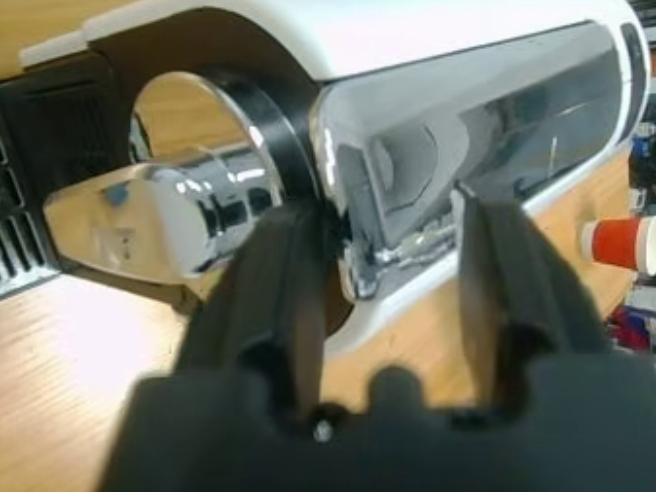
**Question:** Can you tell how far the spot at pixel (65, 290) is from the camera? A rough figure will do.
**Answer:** Roughly 29 centimeters from the viewpoint.

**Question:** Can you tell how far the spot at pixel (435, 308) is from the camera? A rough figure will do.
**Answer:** Roughly 53 centimeters from the viewpoint.

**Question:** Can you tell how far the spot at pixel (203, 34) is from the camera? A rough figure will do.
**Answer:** Roughly 14 centimeters from the viewpoint.

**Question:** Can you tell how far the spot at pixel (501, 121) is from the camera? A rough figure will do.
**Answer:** Roughly 16 centimeters from the viewpoint.

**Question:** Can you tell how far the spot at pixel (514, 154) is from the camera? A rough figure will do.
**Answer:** Roughly 17 centimeters from the viewpoint.

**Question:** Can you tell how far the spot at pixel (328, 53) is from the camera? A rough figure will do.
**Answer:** Roughly 12 centimeters from the viewpoint.

